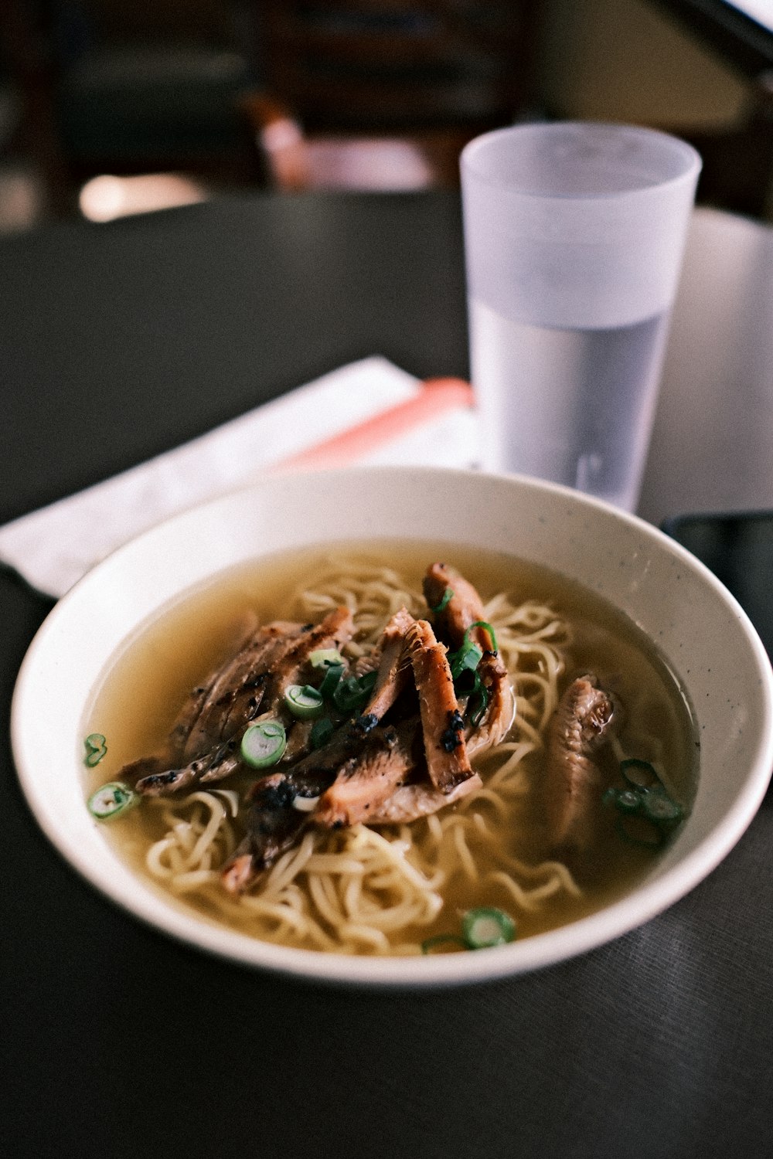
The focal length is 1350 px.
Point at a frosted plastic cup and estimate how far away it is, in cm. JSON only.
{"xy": [573, 296], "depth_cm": 43.9}
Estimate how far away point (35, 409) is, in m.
0.570
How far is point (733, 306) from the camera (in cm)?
60.7
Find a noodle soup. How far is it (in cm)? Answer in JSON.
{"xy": [427, 848], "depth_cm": 36.0}
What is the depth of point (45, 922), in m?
0.342
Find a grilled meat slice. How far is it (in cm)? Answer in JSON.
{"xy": [575, 764], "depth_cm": 37.0}
